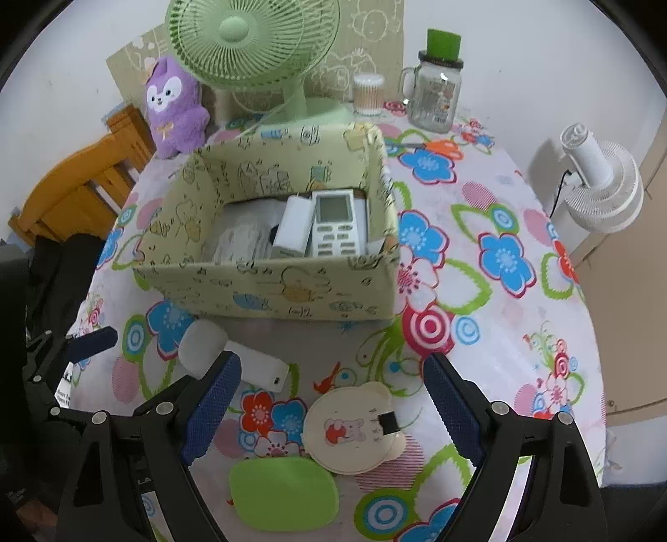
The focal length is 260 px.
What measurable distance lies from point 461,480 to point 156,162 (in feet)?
2.285

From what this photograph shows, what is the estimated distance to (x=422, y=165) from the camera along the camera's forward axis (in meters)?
0.317

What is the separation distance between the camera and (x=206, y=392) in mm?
80

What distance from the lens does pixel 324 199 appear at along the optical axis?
0.259 meters

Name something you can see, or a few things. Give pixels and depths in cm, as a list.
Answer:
- cotton-swab jar [368, 94]: 35.5 cm
- purple plush [175, 106]: 31.0 cm
- cream bear-shaped disc [354, 430]: 17.7 cm
- white rounded case [200, 348]: 20.7 cm
- white remote [336, 223]: 24.2 cm
- green oval case [284, 492]: 15.6 cm

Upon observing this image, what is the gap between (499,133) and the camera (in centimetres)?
46.8

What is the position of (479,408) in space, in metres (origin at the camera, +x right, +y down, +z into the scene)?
(0.050, 0.042, 0.069)

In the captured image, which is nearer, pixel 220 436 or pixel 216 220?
pixel 220 436

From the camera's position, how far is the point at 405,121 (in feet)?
1.246

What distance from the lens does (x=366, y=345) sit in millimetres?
216

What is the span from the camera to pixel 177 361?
0.220 m

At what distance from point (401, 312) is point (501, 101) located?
589 millimetres

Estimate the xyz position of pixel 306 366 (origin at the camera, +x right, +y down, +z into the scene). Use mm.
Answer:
(-22, 70, 212)

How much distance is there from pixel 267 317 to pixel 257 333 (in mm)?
17

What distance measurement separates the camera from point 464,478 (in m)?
0.153

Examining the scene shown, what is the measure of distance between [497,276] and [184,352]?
32.6 cm

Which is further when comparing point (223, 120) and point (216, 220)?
point (223, 120)

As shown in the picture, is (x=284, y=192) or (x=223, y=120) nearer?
(x=284, y=192)
